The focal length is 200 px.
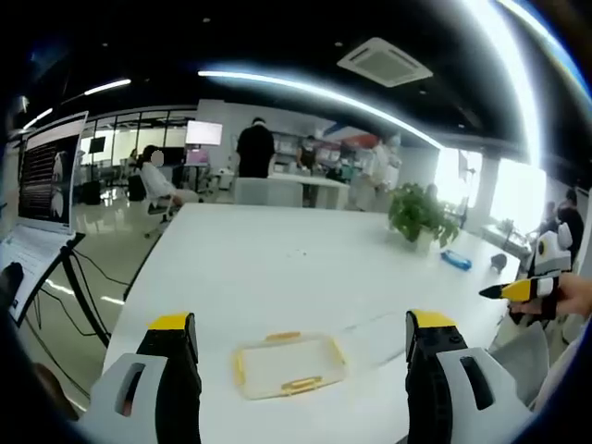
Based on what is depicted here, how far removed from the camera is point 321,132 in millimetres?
5178

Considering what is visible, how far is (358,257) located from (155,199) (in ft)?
6.97

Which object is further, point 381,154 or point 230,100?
point 230,100

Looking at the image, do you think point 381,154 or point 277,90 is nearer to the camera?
point 381,154

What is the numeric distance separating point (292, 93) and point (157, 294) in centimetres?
518.1

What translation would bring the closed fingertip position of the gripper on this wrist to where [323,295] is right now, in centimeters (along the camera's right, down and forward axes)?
(5.6, 12.9, 33.1)

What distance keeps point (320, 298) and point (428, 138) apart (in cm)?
574.1

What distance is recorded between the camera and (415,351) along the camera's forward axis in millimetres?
65

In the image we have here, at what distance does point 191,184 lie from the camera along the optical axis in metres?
3.80

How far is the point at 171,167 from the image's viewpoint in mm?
3421

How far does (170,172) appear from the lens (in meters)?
3.42

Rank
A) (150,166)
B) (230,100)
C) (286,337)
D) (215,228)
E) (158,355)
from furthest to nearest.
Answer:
1. (230,100)
2. (150,166)
3. (215,228)
4. (286,337)
5. (158,355)

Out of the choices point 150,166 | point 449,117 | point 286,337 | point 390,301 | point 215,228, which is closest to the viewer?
point 286,337

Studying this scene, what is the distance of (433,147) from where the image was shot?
14.955 feet

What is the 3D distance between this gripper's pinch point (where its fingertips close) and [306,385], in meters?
0.21

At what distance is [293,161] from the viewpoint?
196.31 inches

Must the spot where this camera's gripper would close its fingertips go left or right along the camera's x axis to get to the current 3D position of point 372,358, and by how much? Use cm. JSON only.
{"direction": "right", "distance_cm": 13.1}

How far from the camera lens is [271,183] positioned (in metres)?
1.19

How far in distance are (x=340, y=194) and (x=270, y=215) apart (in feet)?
8.65

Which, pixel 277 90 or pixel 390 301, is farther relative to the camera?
pixel 277 90

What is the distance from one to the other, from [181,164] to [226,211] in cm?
390.9

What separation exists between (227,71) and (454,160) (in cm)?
588.9

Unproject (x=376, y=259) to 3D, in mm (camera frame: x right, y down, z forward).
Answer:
(285, 141, 693)

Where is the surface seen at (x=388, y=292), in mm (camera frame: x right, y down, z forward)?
(244, 199, 488)

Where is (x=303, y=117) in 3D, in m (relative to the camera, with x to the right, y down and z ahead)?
(0.067, -2.899, 4.908)

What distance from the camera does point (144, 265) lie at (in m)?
0.41

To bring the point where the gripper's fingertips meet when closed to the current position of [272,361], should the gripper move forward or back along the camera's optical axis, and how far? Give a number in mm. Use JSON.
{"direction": "forward", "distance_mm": 135}
